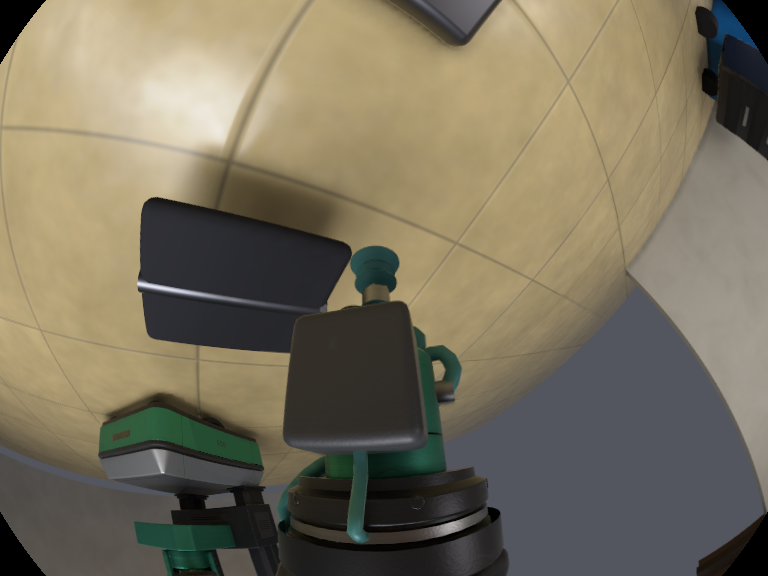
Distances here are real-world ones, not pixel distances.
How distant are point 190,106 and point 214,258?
0.223 meters

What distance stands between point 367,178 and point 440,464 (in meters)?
0.428

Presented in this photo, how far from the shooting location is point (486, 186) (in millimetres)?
522

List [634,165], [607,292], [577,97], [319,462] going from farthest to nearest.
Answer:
1. [607,292]
2. [634,165]
3. [577,97]
4. [319,462]

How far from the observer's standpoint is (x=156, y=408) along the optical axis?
1.709ft

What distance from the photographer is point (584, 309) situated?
1663 mm

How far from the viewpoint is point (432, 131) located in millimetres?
397

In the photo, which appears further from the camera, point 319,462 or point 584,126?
point 584,126

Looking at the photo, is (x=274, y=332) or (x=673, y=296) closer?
(x=274, y=332)

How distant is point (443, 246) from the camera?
603 mm

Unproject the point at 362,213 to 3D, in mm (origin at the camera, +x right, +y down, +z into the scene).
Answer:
(-38, -133, 466)

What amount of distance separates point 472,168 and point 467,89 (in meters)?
0.163

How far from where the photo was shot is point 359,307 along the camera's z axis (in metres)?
0.068

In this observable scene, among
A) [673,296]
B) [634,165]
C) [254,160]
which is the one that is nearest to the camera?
[254,160]

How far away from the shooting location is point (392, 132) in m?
0.377

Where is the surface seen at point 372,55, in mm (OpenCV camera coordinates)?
(-16, -328, 277)

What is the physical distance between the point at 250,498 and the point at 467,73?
4.405 feet

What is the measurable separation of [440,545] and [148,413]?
2.937ft

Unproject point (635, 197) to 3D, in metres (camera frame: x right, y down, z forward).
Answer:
(1.257, -0.452, 0.862)

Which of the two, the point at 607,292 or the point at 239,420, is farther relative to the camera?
the point at 607,292

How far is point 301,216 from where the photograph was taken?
424 mm

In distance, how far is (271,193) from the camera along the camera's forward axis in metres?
0.375

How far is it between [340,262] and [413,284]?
356 mm
